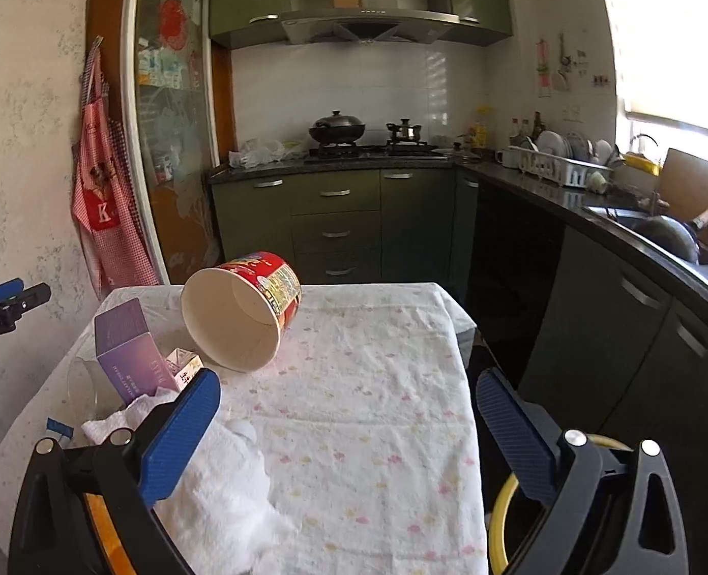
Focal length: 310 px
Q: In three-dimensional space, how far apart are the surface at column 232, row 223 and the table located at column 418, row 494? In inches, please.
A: 62.4 inches
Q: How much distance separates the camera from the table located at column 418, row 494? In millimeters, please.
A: The table located at column 418, row 494 sits about 213 millimeters away.
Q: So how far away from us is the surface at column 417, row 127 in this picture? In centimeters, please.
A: It's roughly 158.6 centimeters from the lens.
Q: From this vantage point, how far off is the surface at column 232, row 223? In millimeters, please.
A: I'd say 1543 millimeters.
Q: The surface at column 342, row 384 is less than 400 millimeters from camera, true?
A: yes
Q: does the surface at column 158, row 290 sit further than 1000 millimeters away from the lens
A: no
